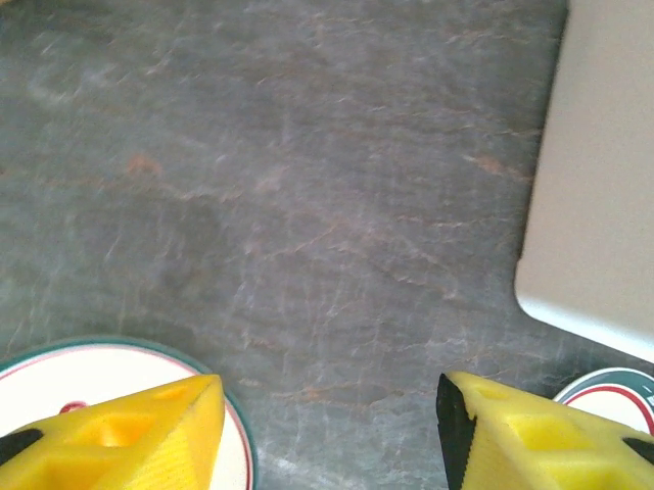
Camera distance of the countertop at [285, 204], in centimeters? approx. 25.8 cm
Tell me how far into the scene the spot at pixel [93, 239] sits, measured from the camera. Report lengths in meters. approx. 0.228 m
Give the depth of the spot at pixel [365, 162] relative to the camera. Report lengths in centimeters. approx. 27.1 cm
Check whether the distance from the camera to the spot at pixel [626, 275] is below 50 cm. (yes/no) yes
